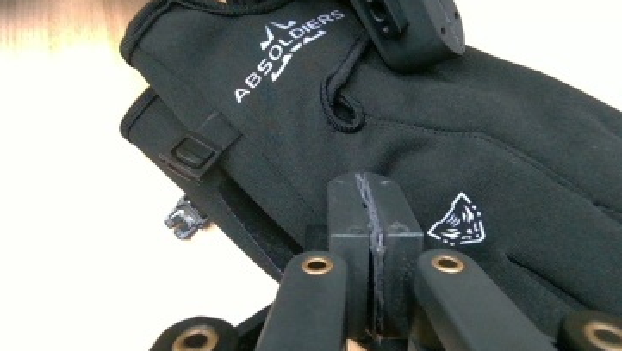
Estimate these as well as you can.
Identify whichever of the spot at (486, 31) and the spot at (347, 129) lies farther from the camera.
The spot at (486, 31).
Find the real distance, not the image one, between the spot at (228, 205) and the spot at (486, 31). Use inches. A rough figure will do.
5in.
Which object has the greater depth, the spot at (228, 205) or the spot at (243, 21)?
The spot at (243, 21).
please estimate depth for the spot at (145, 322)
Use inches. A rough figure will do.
4in.
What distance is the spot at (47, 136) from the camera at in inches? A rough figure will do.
6in.
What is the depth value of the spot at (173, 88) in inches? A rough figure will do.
5in.
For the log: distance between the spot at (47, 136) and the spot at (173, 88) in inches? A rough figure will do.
2in.
